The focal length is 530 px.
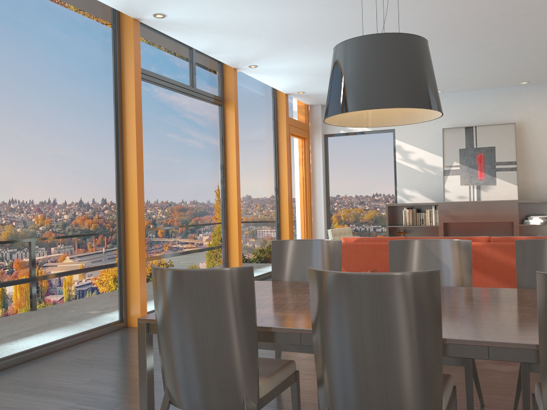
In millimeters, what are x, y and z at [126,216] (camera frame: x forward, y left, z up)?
(5444, 1501, -113)

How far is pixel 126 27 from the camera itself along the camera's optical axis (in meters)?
5.42

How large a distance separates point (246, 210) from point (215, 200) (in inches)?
37.3

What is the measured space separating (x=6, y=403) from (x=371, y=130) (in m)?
8.08

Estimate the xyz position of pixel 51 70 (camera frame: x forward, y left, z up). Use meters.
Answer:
(4.64, 1.94, 1.18)

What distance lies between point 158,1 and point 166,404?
3.94 meters

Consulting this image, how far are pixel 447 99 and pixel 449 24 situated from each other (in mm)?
3921

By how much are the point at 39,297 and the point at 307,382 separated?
7.89 feet

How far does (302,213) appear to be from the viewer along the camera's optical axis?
10202 millimetres

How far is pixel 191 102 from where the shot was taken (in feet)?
22.2

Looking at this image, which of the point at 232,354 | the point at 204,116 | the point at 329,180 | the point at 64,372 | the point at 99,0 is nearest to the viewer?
the point at 232,354

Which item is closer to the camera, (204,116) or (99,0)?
(99,0)

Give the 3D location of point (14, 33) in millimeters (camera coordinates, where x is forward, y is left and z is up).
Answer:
(4292, 2093, 1389)

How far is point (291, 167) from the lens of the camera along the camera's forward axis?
9.74 meters

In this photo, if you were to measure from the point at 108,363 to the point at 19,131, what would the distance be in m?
2.00

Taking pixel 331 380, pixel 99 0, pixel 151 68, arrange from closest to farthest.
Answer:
pixel 331 380 → pixel 99 0 → pixel 151 68

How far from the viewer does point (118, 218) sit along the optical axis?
213 inches

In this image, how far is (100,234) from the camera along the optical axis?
5.16m

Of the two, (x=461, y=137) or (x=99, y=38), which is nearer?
(x=99, y=38)

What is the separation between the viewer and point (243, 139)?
26.5 feet

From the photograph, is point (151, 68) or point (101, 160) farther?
point (151, 68)

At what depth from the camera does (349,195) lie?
1034 cm

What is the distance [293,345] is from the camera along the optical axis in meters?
2.93
